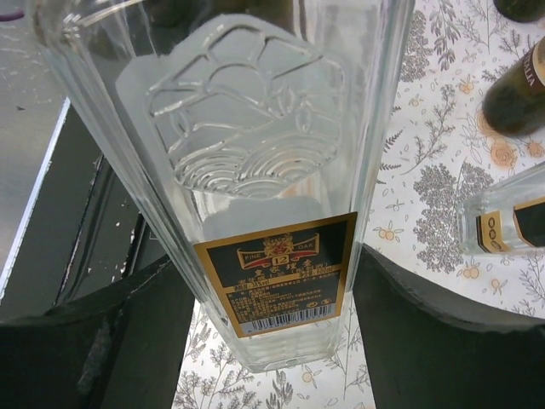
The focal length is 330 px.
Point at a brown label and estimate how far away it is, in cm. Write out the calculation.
Location: (278, 279)
Edges: (215, 291), (347, 264)
Size in pixels = sqrt((347 - 215)**2 + (291 - 264)**2) = 135 px
Physical size ~ 4.5 cm
Distance from the camera = focal length * physical size / size in pixels = 330 * 4.5 / 135 = 11.0 cm
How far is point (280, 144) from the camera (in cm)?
6.9
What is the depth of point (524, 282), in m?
0.350
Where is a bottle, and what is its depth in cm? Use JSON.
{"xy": [513, 104], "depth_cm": 34.3}
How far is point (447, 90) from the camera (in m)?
0.398
